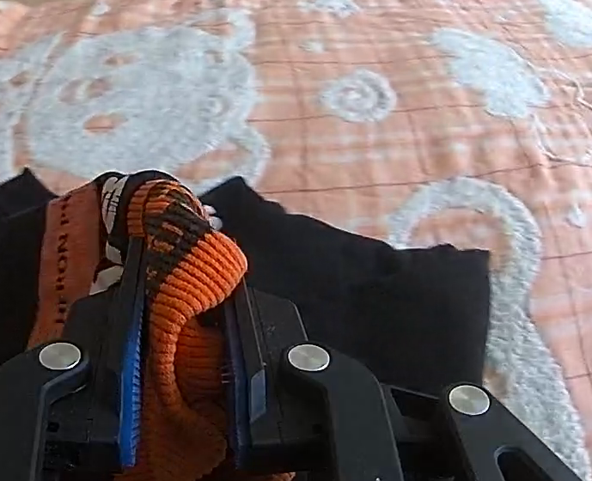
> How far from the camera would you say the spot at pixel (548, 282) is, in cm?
28.5
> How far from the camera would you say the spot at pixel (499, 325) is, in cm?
27.0
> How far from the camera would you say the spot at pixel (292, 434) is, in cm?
7.2
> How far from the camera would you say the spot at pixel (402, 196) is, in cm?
33.0
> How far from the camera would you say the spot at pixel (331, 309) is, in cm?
26.0
